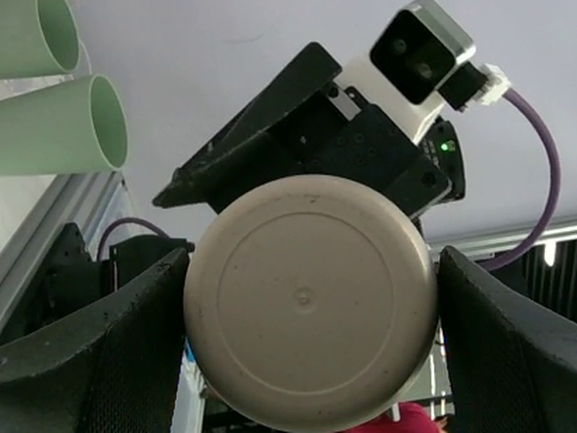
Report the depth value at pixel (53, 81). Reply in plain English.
Looking through the camera, pixel (53, 81) is about 0.603 m away.
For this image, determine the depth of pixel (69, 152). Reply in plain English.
The distance from the camera to pixel (69, 152) is 0.464 m.
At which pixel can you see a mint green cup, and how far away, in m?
(0, 28), 0.437 m
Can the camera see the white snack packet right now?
Nope.
